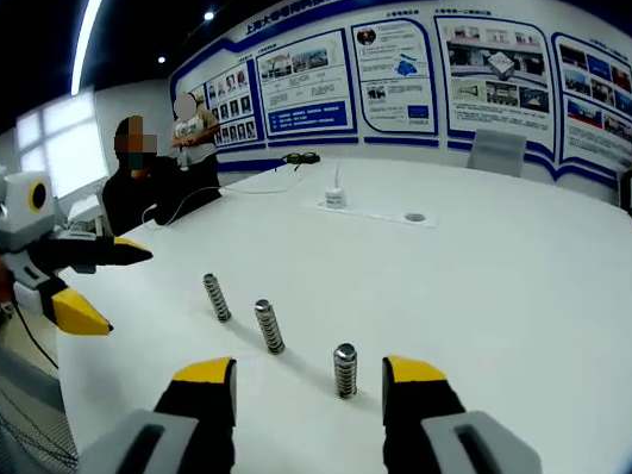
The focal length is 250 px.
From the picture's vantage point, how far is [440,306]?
0.24m

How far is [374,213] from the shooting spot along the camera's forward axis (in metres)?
0.49

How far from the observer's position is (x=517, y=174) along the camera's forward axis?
1.10 meters

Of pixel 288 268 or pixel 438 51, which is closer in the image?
pixel 288 268

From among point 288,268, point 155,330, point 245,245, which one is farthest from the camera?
point 245,245

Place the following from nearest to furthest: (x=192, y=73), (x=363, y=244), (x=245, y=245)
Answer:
(x=363, y=244) < (x=245, y=245) < (x=192, y=73)

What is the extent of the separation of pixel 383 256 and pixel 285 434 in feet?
0.86

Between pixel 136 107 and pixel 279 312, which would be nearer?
pixel 279 312

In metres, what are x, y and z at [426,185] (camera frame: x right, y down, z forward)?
(0.310, -0.146, 0.642)

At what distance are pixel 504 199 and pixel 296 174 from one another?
2.267 ft

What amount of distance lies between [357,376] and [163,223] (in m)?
0.63

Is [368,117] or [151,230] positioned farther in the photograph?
[368,117]

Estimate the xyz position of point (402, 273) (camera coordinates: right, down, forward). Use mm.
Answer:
(111, 46, 303)

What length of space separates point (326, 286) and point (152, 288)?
26.9 cm

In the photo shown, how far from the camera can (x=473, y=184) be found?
25.24 inches

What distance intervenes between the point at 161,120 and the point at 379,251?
5018mm

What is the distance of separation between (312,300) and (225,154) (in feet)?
12.36

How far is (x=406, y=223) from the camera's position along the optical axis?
0.43m

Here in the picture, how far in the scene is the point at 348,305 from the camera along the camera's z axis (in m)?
0.26

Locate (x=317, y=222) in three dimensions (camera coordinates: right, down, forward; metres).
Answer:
(0.002, -0.029, 0.481)

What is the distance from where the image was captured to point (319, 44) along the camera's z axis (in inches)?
76.39

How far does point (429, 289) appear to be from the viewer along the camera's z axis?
10.54 inches

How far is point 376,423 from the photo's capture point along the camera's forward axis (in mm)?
140
